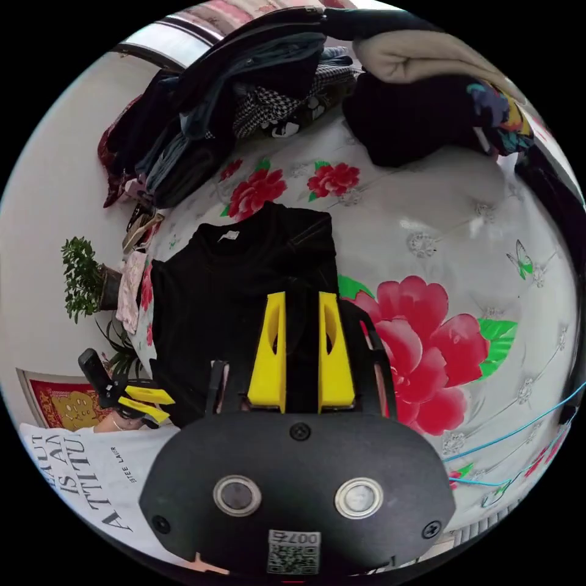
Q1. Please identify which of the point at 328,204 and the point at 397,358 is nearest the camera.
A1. the point at 397,358

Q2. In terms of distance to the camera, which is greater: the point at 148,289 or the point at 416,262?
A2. the point at 148,289

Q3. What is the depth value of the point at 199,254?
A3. around 30.5 centimeters

